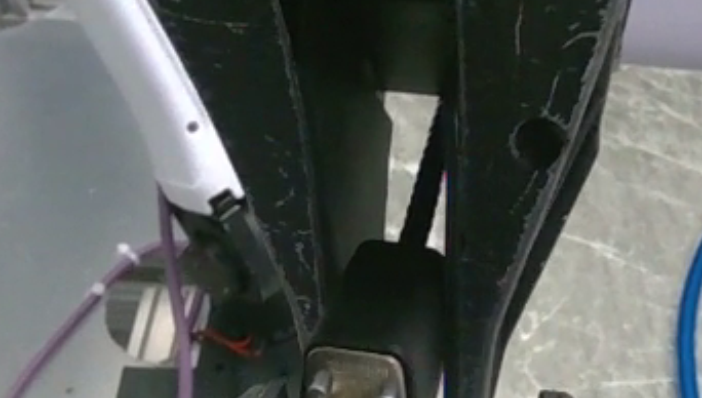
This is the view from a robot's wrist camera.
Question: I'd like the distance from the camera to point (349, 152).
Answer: The depth is 161 millimetres.

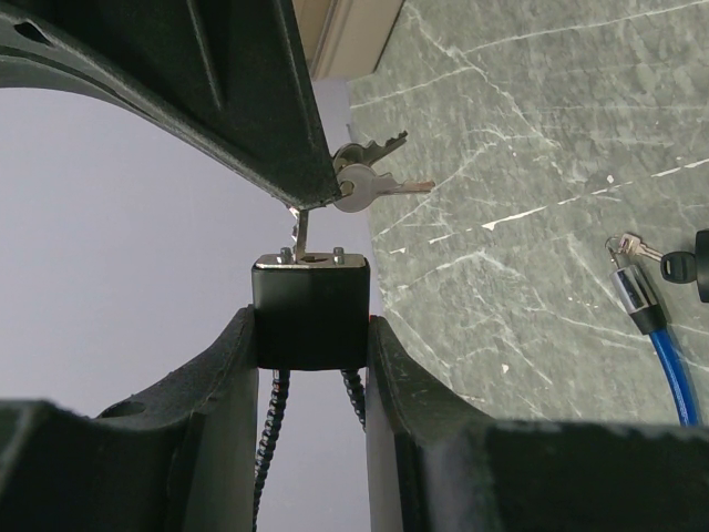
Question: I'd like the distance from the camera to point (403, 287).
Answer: The depth is 779 millimetres.

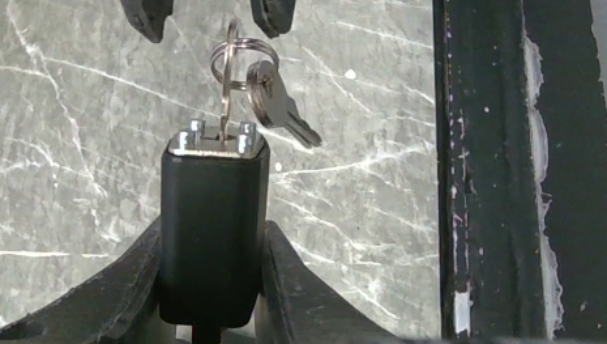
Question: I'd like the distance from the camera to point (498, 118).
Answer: The depth is 475 millimetres.

